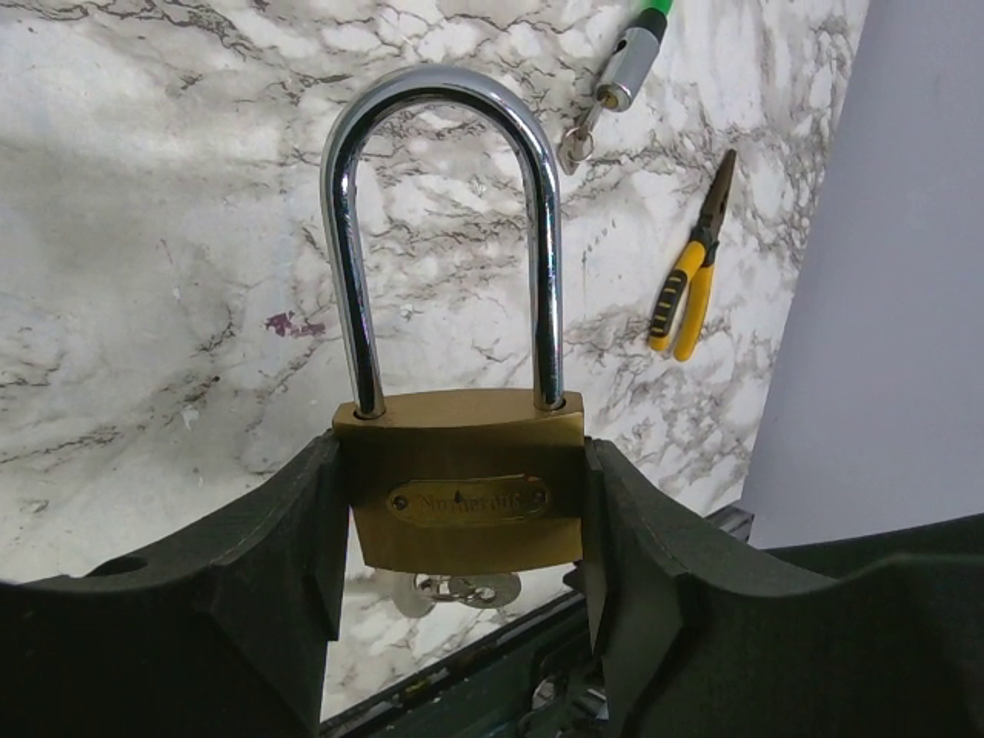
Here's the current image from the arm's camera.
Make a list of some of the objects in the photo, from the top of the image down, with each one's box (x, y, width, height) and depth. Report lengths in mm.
1. silver key: [558, 126, 37, 49], 326 mm
2. yellow black pliers: [649, 151, 87, 210], 438 mm

